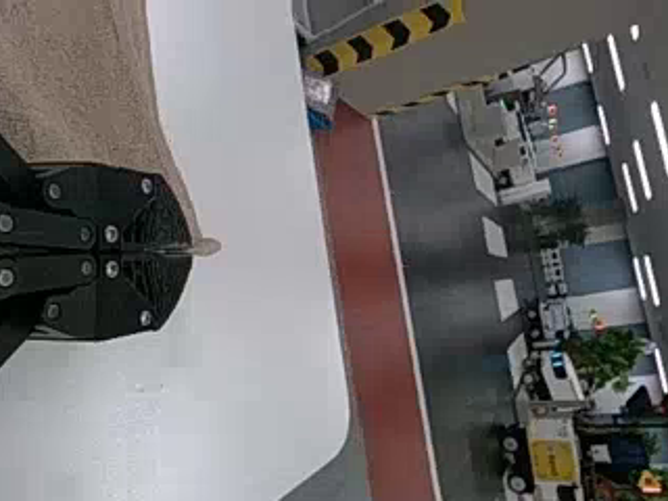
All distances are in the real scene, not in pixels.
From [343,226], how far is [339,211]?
0.083m

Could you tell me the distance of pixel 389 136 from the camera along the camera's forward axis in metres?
3.463

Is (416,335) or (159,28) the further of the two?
(416,335)

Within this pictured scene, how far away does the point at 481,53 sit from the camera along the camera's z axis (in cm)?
232.8

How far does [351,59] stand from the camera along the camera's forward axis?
2.235m

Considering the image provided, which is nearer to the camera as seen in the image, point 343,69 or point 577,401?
point 343,69

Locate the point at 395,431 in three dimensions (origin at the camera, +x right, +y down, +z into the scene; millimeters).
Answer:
(350, 1023, 2559)

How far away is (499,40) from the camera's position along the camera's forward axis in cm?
223.3

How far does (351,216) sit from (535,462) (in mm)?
3514

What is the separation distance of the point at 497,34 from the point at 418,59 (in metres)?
0.393

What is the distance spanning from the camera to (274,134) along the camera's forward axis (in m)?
0.397

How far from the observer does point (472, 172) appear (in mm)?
6471

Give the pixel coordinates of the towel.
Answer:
(69, 84)

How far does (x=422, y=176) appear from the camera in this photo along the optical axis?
160.50 inches

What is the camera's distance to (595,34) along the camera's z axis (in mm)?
2295

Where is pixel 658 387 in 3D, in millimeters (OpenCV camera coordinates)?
(8958, 3775, 12227)

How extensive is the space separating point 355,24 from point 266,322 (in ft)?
7.009

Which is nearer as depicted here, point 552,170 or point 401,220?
point 401,220
